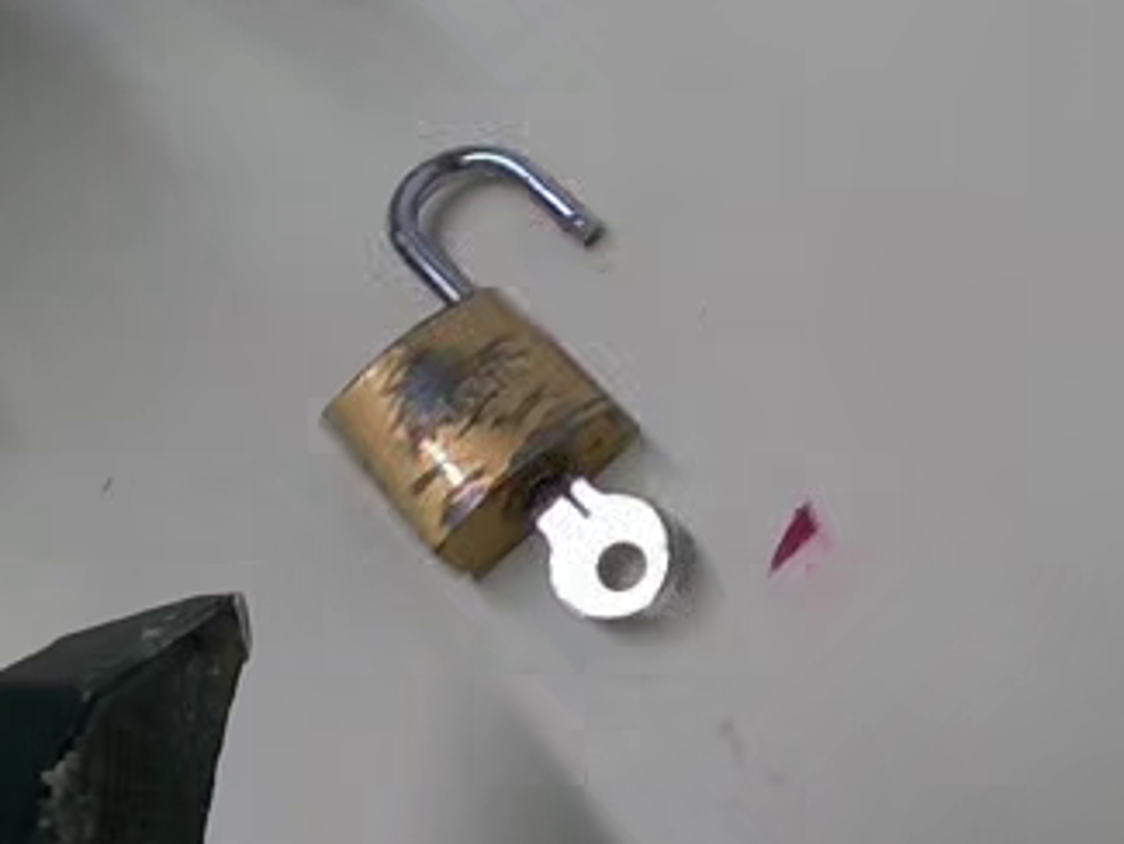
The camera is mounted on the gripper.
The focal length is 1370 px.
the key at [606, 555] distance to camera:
14.0 cm
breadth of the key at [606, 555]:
1.5 cm
